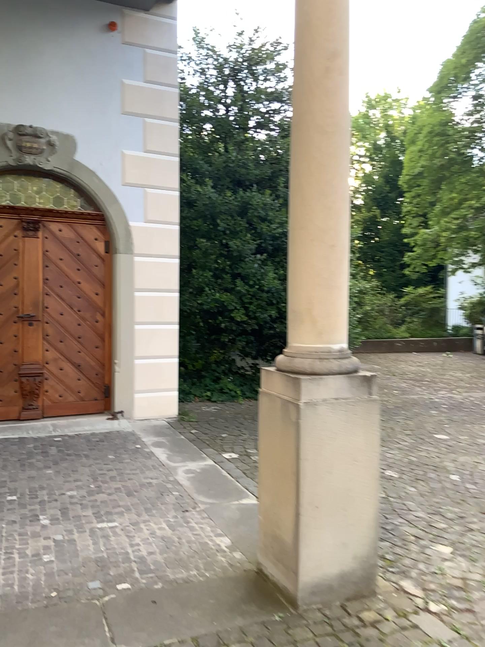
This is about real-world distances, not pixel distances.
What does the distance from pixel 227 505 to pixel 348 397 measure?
1.62 metres

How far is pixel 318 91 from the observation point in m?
2.38

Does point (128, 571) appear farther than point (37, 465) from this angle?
No

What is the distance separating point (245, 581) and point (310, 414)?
91 cm

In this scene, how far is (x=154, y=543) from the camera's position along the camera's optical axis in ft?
9.56

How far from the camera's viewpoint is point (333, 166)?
90.8 inches

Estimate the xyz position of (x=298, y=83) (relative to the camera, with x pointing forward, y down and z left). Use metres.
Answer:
(2.48, -1.07, -0.26)

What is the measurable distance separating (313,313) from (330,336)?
5.0 inches

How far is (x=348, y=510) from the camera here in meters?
2.27

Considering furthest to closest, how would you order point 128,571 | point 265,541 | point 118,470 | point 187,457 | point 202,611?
point 187,457 > point 118,470 > point 265,541 > point 128,571 > point 202,611

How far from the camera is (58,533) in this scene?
2994 mm

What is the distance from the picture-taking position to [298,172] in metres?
2.44

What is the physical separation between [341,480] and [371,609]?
0.58m

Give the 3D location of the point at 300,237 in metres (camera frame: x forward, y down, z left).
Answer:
(2.37, -0.35, -0.26)

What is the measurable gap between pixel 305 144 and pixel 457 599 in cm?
217

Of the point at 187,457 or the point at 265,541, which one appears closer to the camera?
the point at 265,541

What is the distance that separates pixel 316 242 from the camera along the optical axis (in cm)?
233

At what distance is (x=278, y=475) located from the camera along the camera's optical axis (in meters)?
2.52

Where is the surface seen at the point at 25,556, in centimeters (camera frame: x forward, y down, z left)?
(272, 121, 109)

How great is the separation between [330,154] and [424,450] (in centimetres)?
339

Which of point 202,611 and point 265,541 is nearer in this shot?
point 202,611

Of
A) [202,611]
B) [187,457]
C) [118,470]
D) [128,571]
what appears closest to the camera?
[202,611]

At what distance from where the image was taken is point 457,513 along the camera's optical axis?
11.5ft
